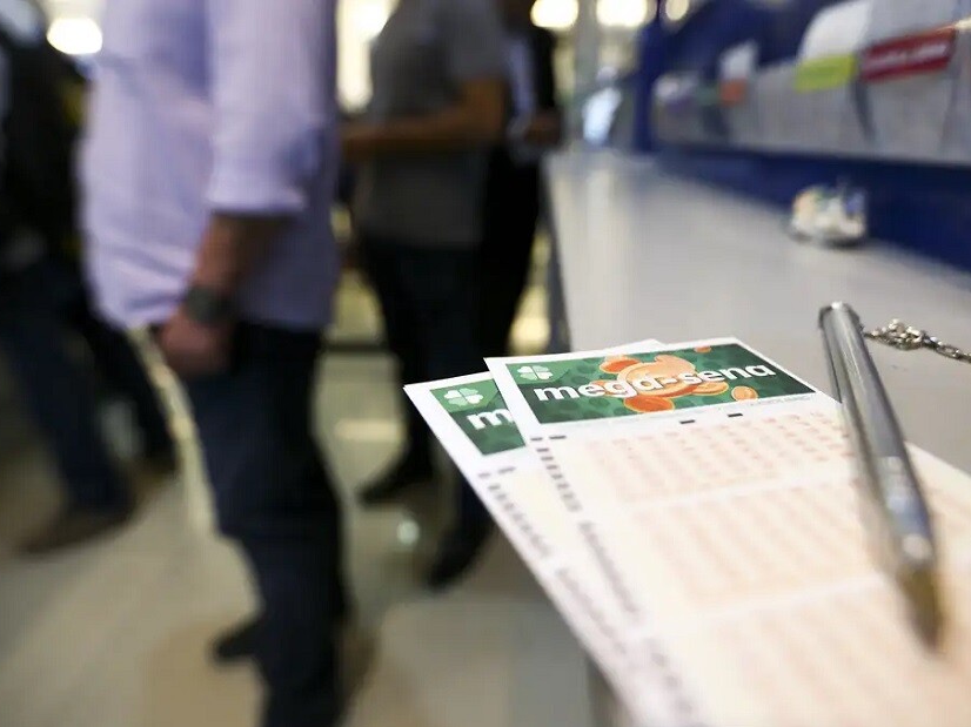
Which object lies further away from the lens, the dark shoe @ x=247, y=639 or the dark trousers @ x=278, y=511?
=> In terms of distance to the camera, between the dark shoe @ x=247, y=639 and the dark trousers @ x=278, y=511 the larger belongs to the dark shoe.
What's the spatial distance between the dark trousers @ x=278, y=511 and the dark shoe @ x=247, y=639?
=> Taking depth into account, the dark trousers @ x=278, y=511 and the dark shoe @ x=247, y=639 are 55 centimeters apart.
